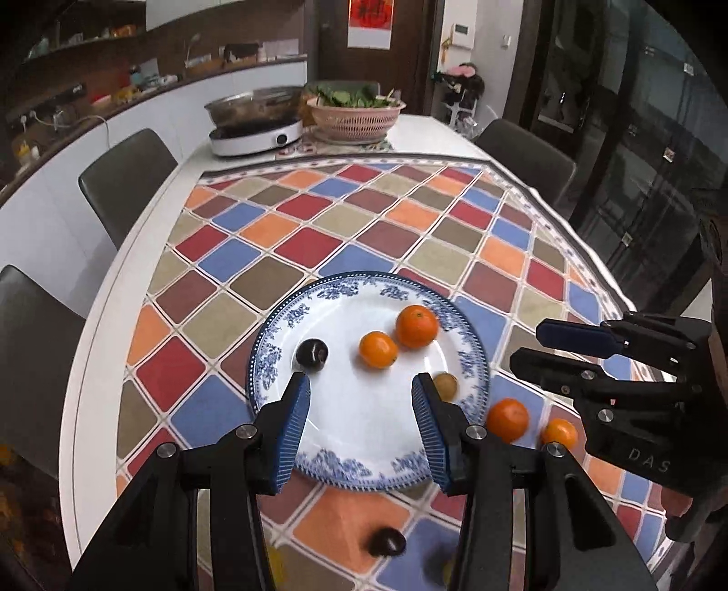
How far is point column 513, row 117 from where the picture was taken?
129.6 centimeters or so.
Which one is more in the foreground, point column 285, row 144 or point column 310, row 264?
Point column 310, row 264 is nearer the lens.
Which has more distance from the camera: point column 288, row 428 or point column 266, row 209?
Point column 266, row 209, by depth.
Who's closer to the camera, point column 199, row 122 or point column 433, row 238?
Point column 433, row 238, it seems.
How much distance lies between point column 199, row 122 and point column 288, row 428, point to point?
That's roughly 194.0 centimeters.
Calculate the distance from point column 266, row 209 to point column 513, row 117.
Somewhere around 181.1 centimeters.
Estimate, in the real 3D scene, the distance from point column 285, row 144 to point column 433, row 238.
About 44.1 centimeters, straight-line.
